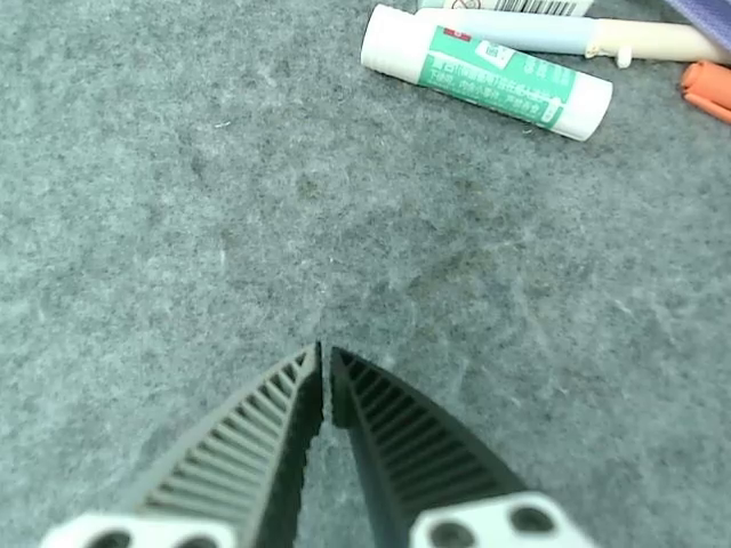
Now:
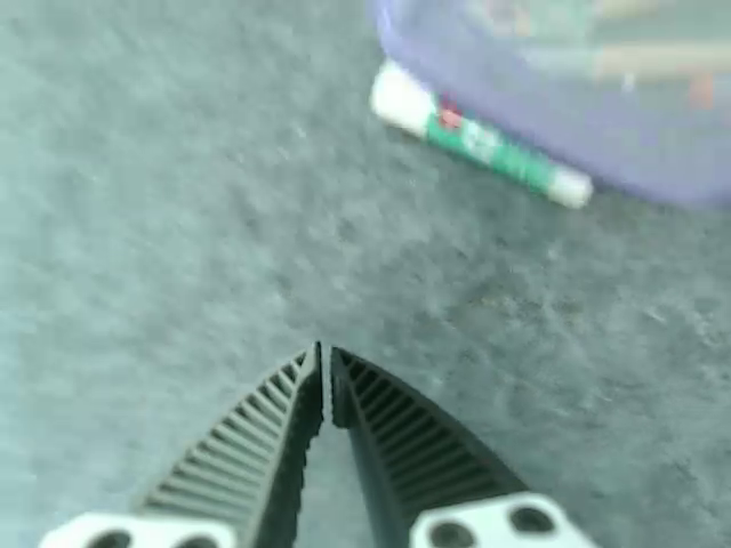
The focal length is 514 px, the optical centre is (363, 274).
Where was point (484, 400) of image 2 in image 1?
[441, 382]
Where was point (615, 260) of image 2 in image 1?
[589, 246]
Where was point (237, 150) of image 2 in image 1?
[193, 90]
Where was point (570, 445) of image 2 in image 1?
[526, 436]
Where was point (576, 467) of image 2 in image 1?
[530, 459]
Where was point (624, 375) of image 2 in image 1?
[588, 365]
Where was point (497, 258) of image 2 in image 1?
[467, 233]
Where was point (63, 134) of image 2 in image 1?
out of view
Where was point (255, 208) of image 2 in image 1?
[208, 156]
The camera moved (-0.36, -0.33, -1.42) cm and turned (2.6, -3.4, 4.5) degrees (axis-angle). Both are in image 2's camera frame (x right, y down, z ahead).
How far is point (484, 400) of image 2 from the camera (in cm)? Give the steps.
Match in image 1: (441, 382)
Lens distortion: small
Corrected for the turn = (441, 382) rotated by (-2.6, 3.4, -4.5) degrees = (483, 400)
Disparity in x = 483 - 484 = -1 px, too small to triangulate
Depth by eye: about 16.5 cm
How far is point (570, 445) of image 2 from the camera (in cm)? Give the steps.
Match in image 1: (526, 436)
Lens distortion: small
Corrected for the turn = (526, 436) rotated by (-2.6, 3.4, -4.5) degrees = (577, 451)
Disparity in x = 577 - 570 = 7 px, too small to triangulate
Depth by eye: about 16.0 cm
